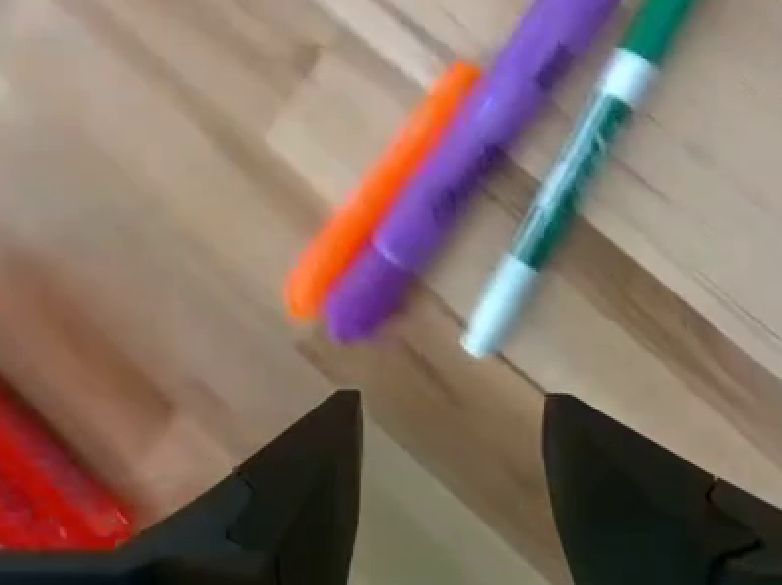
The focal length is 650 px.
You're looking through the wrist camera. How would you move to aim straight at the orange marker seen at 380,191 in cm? 1.8 centimeters left, 2.5 centimeters up.
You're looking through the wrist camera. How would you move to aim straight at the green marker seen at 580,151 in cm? 3.6 centimeters right, 3.8 centimeters up.
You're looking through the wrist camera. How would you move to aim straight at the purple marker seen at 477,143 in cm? 0.9 centimeters right, 4.0 centimeters up.
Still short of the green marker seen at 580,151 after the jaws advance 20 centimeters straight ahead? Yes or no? No.
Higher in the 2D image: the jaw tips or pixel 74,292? Pixel 74,292.
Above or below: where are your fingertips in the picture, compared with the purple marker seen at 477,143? Below.
